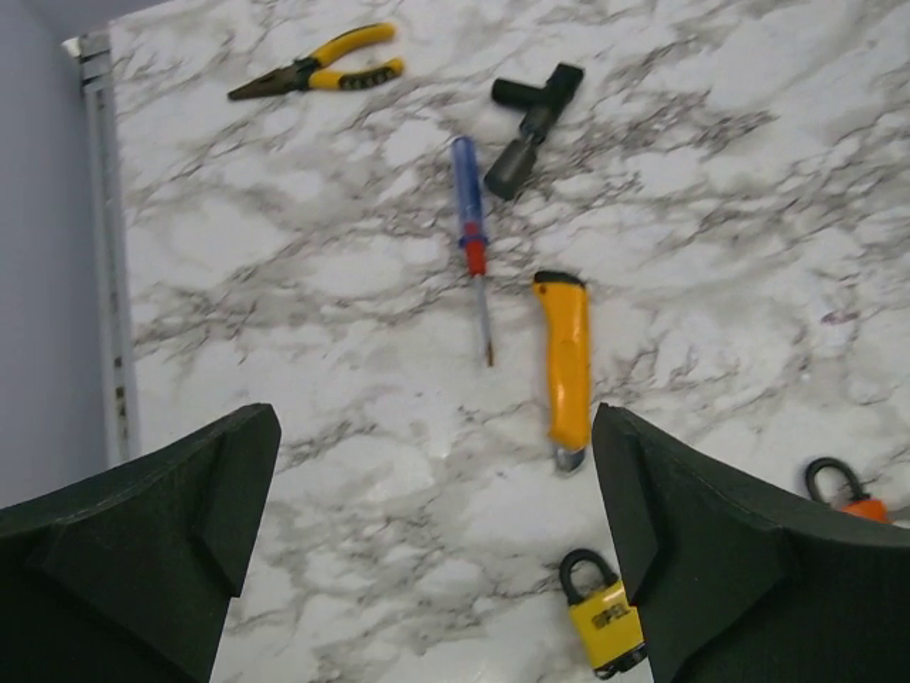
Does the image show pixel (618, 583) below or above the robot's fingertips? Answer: Below
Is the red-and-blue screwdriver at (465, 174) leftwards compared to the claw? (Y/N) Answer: N
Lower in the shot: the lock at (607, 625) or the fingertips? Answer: The lock at (607, 625)
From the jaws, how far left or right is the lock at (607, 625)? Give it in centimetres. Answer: Right 9.4 cm
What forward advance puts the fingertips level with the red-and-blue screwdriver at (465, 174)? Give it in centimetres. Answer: 30.6 cm
